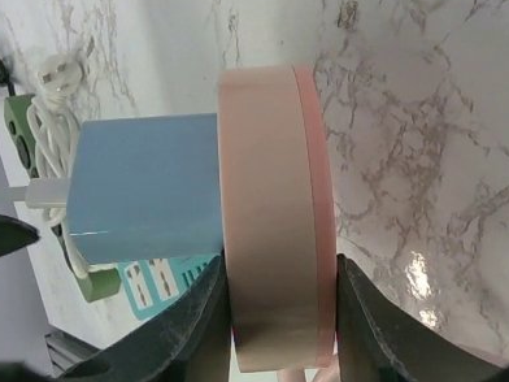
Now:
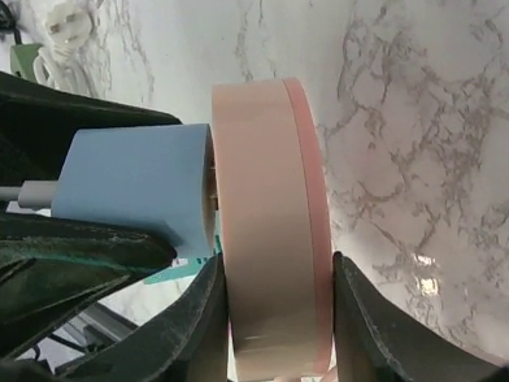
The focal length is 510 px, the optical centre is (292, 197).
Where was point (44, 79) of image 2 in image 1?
[37, 128]
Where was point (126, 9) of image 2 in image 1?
[114, 56]
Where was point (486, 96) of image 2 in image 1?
[440, 114]
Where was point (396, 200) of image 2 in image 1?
[370, 217]
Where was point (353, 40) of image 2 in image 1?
[321, 72]
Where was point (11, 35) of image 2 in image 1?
[4, 88]
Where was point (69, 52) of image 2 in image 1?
[61, 100]
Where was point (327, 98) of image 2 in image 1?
hidden
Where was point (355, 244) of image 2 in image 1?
hidden
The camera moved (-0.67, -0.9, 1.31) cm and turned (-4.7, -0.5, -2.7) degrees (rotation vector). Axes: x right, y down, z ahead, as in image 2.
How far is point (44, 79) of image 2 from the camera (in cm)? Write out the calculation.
In image 1: (37, 128)
Lens distortion: small
Without the rotation = (37, 128) rotated by (4.7, 0.5, 2.7) degrees = (43, 73)
Parallax in y = 73 - 79 = -6 px, too small to triangulate
Depth by eye ≈ 44.8 cm
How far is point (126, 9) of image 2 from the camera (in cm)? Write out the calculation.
In image 1: (114, 56)
Lens distortion: small
Without the rotation = (114, 56) rotated by (4.7, 0.5, 2.7) degrees = (122, 2)
Parallax in y = 2 - 9 = -7 px, too small to triangulate
Depth by eye ≈ 35.7 cm
